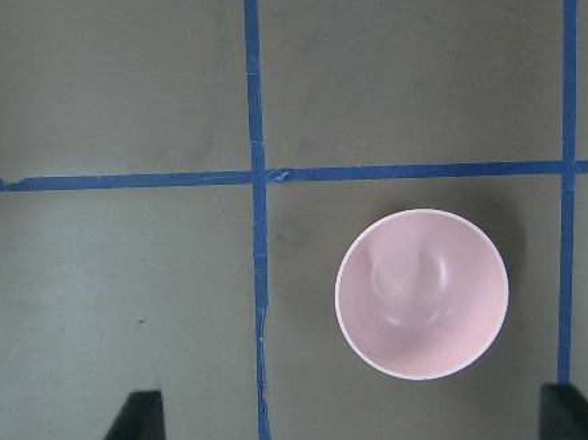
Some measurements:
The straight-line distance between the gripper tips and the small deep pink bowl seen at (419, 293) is 32.4 centimetres.
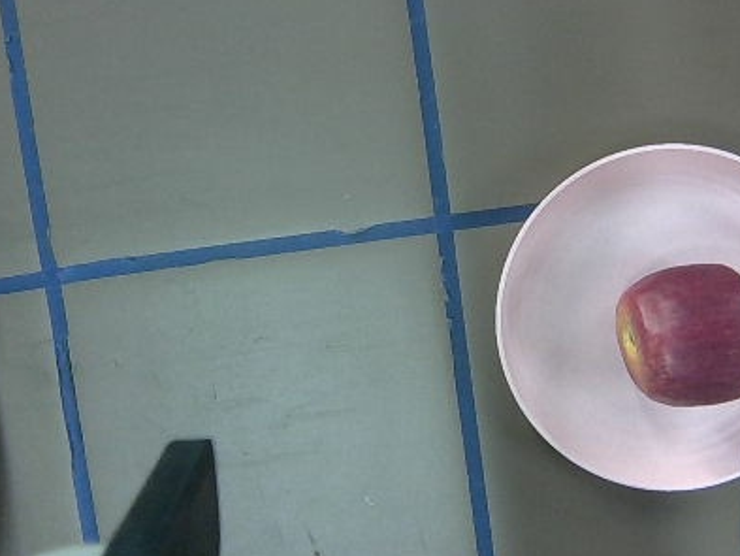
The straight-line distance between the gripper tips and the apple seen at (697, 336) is 31.3 centimetres.
